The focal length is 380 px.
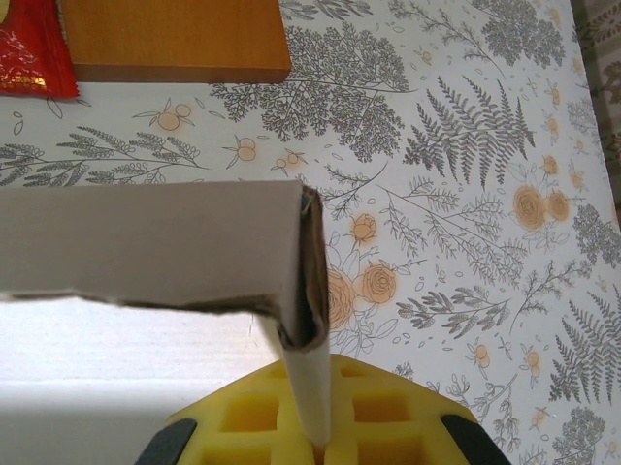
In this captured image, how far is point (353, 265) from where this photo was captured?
253 mm

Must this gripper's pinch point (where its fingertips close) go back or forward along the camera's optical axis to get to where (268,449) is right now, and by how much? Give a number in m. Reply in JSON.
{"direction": "back", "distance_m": 0.035}

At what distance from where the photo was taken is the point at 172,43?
0.681ft

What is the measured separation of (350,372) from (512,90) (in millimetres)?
363

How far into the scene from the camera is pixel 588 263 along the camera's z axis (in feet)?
1.174

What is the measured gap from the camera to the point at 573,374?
326mm

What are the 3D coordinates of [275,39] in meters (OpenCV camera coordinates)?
(-0.024, -0.120, 0.234)

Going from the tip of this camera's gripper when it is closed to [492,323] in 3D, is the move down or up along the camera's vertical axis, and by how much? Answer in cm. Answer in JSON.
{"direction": "down", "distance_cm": 3.6}

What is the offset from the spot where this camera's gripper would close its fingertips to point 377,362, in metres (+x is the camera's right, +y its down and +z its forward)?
(0.041, 0.051, 0.156)

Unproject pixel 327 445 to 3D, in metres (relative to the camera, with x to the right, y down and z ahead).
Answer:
(0.002, 0.032, 0.057)

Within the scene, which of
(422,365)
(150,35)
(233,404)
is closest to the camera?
(233,404)

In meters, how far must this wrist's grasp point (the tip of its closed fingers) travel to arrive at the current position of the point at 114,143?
0.176

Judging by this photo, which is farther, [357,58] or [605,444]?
[605,444]

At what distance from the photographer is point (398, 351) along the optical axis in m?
0.257

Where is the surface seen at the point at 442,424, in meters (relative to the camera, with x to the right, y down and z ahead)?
(0.021, 0.031, 0.061)

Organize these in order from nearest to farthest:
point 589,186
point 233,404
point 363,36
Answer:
point 233,404 < point 363,36 < point 589,186

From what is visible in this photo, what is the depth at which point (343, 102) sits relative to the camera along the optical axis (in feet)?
0.887

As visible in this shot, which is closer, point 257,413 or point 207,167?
point 257,413

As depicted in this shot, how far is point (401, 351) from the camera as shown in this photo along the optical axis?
0.846 ft

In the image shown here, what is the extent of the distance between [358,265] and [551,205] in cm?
21.8

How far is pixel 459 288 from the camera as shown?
0.288 metres

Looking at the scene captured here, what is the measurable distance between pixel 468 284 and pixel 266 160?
18.0 cm

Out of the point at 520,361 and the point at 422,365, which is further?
the point at 520,361

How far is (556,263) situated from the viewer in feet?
1.112

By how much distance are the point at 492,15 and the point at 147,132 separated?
0.336 metres

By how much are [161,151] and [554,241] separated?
33.7 centimetres

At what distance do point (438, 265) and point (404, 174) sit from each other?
7.3 centimetres
